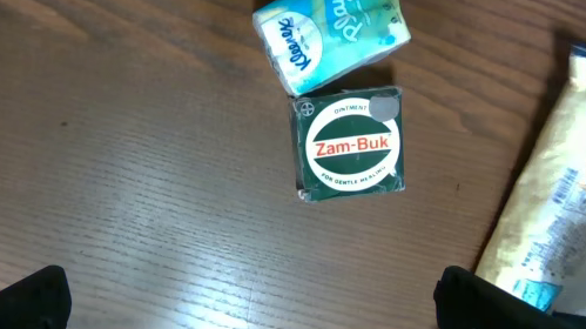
(1) Could you estimate how far the green Zam-Buk box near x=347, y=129 is from the fingertips of the gripper, in millimetres? Return JSON.
Solution: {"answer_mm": 148}
(2) distance camera the small barcode
I need it in millimetres. Return JSON.
Solution: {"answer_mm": 253}
(3) Which one, up or down in the camera frame, makes the tool point straight at the teal tissue pack? Return JSON.
Solution: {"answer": "up"}
(4) Figure out whether the teal tissue pack lies left or right of the hand. Return JSON.
Solution: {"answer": "right"}
(5) if the hand moves 300 mm straight ahead, does it still fall short of the teal tissue pack
Return JSON.
Solution: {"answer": false}
(6) Tell me the sideways offset of the small barcode relative to the end effector. I need it in millimetres. Return JSON. Positive means right.
Solution: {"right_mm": 216}
